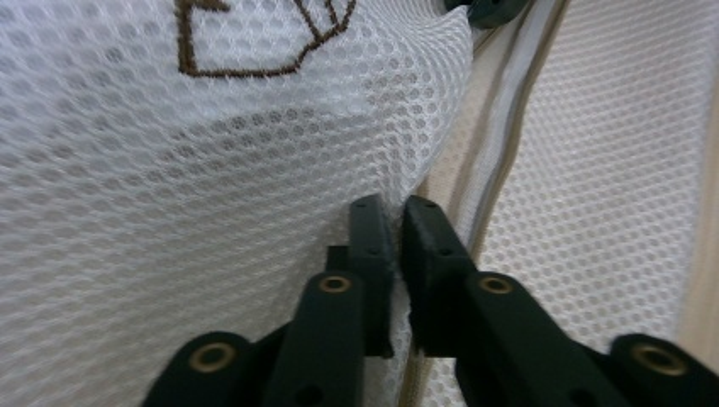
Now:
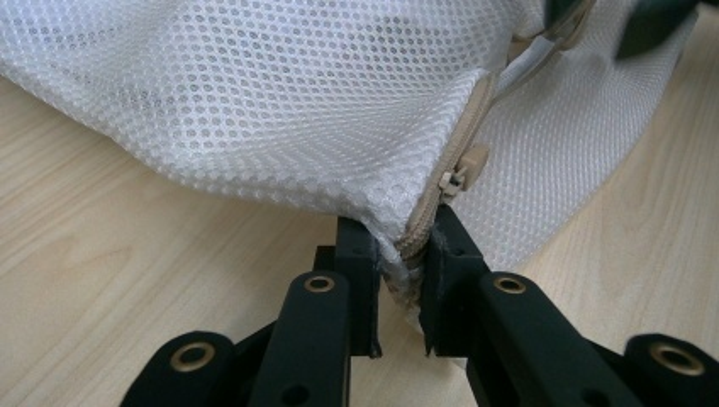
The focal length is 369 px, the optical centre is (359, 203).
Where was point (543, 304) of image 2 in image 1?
on the gripper
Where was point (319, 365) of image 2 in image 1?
on the gripper
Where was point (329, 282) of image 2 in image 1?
on the gripper
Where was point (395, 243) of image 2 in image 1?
moved
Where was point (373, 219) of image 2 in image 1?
moved
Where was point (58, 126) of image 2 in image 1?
out of view
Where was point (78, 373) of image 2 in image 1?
out of view
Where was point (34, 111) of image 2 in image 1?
out of view
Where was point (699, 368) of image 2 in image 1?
on the gripper
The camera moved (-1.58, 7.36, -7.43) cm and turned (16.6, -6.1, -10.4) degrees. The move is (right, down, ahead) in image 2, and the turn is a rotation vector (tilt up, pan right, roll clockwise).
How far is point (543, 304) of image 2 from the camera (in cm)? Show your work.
Same point in image 1: it moves with the camera, so can't triangulate
Depth ≈ 6.4 cm
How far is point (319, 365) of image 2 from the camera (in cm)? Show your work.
Same point in image 1: it moves with the camera, so can't triangulate
Depth ≈ 5.2 cm
